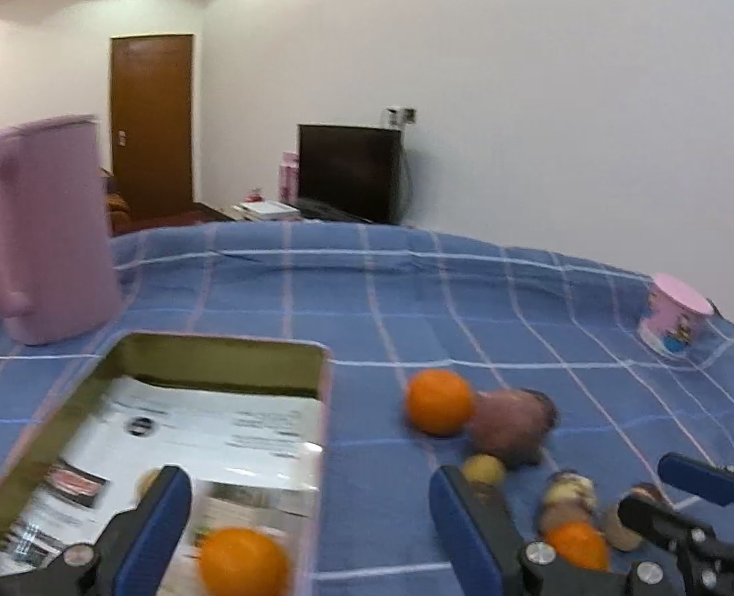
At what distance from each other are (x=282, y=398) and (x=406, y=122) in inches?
67.79

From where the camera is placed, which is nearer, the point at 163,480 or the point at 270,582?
the point at 163,480

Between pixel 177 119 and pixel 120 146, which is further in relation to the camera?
pixel 177 119

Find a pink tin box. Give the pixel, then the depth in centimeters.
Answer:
[159, 377], 26.7 centimeters

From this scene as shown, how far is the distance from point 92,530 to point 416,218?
1.78m

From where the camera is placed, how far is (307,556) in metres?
0.12

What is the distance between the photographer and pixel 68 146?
277 millimetres

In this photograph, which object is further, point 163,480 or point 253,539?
point 253,539

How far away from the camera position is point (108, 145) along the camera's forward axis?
10.908 ft

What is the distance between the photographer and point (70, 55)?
2700mm

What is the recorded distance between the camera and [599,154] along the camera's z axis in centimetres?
109.5

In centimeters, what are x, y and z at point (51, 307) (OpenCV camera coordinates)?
(-28.8, -0.4, 29.8)

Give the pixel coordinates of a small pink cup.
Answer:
(674, 317)

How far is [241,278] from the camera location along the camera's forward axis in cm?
43.5

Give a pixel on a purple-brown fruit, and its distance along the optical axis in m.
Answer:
(511, 428), 0.218 m

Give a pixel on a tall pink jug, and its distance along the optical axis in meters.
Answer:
(41, 230), 0.274 meters

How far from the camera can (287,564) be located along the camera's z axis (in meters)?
0.14

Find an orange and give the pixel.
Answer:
[244, 568]

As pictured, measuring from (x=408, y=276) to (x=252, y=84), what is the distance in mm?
3040

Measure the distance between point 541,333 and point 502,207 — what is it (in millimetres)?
1128

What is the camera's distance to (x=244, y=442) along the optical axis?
0.23m

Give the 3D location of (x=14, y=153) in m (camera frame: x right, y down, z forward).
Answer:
(-0.277, -0.137, 0.228)

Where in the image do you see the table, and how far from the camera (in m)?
(453, 296), 0.463 m
